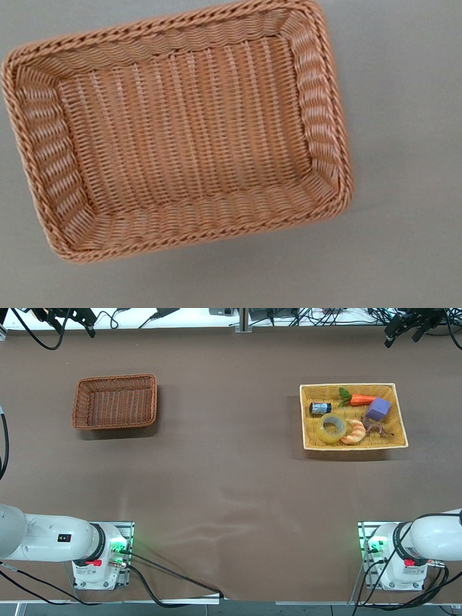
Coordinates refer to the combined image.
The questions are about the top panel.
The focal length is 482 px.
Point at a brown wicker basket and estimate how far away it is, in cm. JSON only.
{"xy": [174, 133], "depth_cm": 56.1}
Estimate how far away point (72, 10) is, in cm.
53.6
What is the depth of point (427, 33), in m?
0.548
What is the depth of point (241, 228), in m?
0.524
